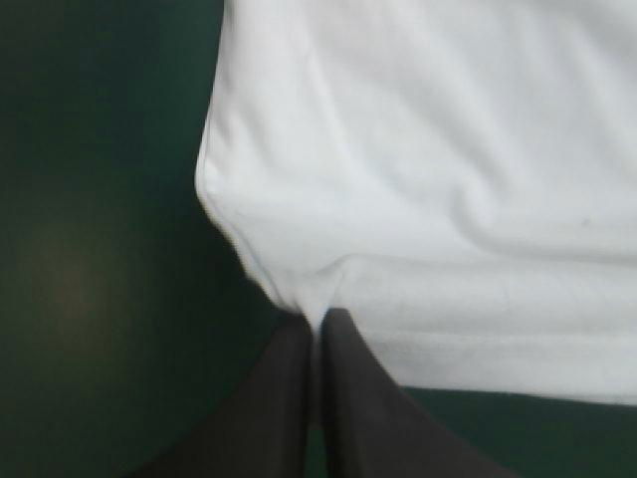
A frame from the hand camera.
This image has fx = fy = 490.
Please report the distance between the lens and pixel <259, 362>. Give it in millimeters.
90 millimetres

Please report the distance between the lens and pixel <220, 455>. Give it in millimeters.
62 millimetres

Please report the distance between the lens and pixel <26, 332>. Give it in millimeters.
241 millimetres

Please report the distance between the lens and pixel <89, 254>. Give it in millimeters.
240 millimetres

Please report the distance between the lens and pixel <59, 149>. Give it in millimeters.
236 millimetres

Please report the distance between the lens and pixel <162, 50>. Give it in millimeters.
235 millimetres

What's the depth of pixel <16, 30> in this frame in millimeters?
230 millimetres

